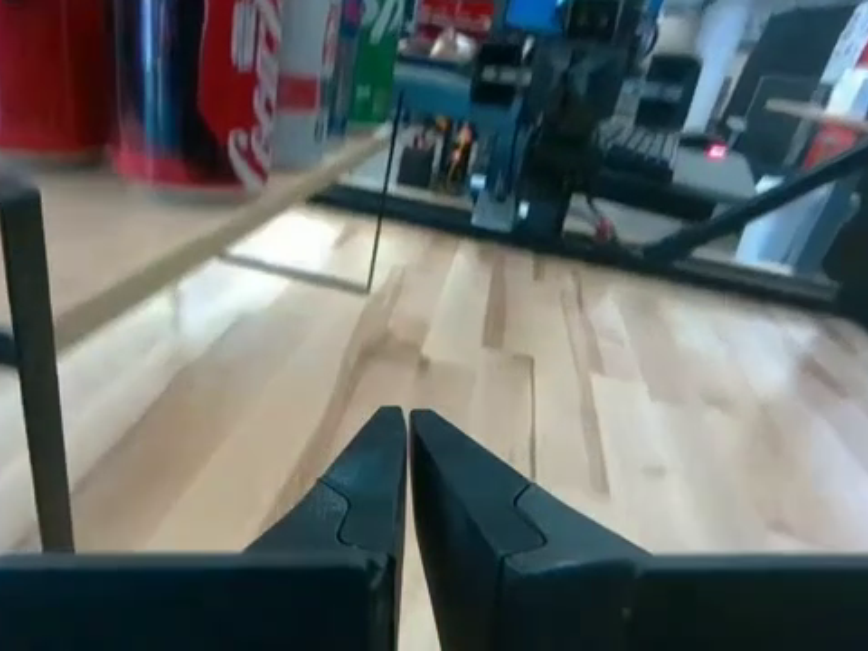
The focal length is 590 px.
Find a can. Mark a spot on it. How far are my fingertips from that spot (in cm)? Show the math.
Where the fingertips would meet: at (408, 434), depth ≈ 11.0 cm
Can: at (198, 46), depth ≈ 20.1 cm
Ahead = object depth − fingertip depth = 20.1 − 11.0 = 9.1 cm
Right of the fingertips ≈ -6.4 cm
Down from the fingertips ≈ -11.7 cm
Straight-line distance = √(ahead² + right² + down²) = √(9.1² + (-6.4)² + (-11.7)²) = 16.1 cm
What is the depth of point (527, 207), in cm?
72.3
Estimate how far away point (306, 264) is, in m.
0.58
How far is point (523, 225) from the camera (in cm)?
72.4
